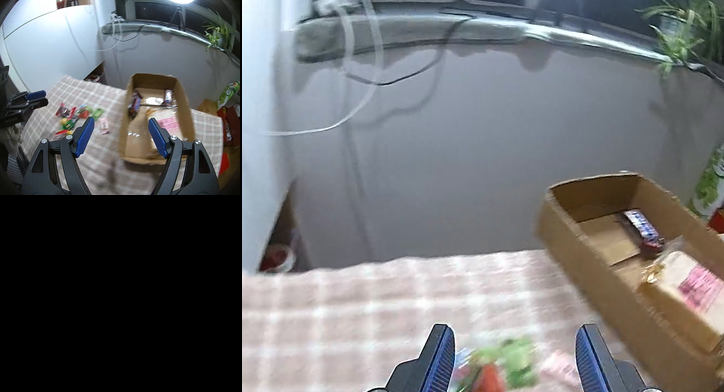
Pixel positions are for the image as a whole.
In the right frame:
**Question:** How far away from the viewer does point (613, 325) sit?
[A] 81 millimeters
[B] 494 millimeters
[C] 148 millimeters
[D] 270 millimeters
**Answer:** [D] 270 millimeters

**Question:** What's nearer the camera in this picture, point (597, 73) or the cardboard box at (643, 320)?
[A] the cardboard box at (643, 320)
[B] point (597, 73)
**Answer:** [A] the cardboard box at (643, 320)

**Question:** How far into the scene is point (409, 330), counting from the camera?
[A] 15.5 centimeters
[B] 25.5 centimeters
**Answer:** [B] 25.5 centimeters

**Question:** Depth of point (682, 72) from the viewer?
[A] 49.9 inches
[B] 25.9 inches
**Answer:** [B] 25.9 inches

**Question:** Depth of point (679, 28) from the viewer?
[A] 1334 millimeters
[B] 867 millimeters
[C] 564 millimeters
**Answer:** [C] 564 millimeters

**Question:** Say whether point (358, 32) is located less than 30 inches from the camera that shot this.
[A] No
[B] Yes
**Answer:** [B] Yes

